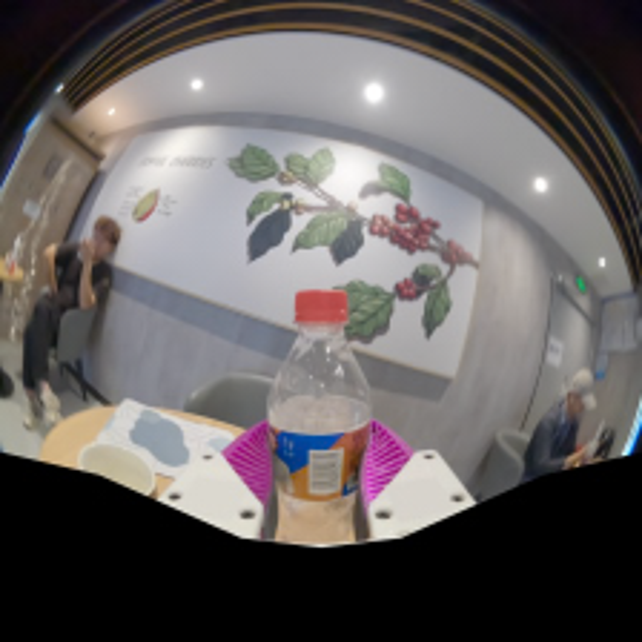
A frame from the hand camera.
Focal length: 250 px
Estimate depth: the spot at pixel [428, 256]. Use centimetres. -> It's about 126.2 cm away.
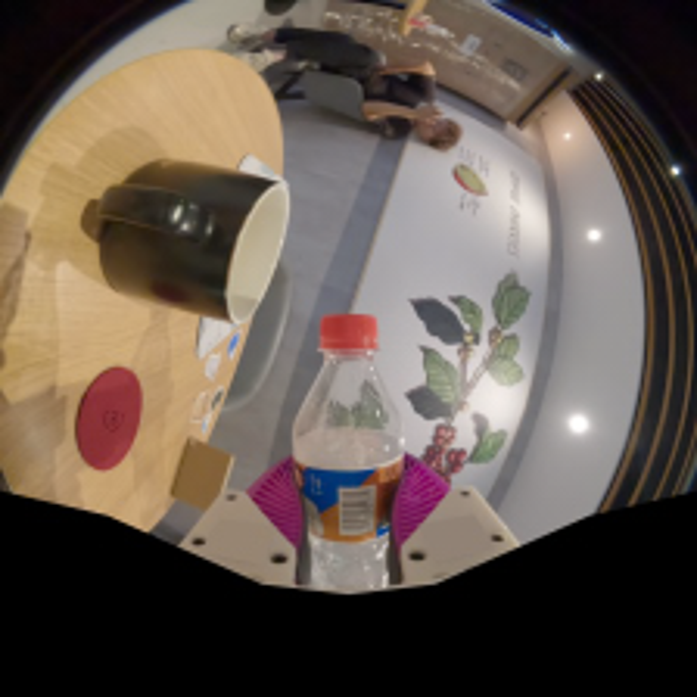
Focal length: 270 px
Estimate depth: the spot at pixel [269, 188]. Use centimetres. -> It's about 12.6 cm away.
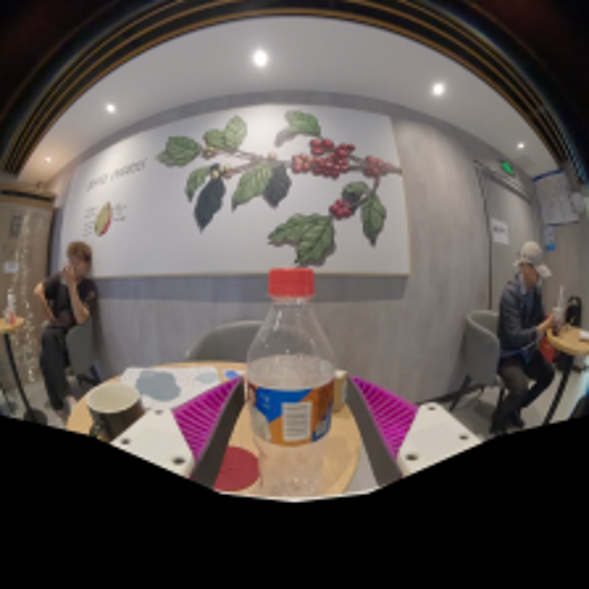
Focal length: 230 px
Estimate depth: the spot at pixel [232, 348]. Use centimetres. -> It's about 112.7 cm away.
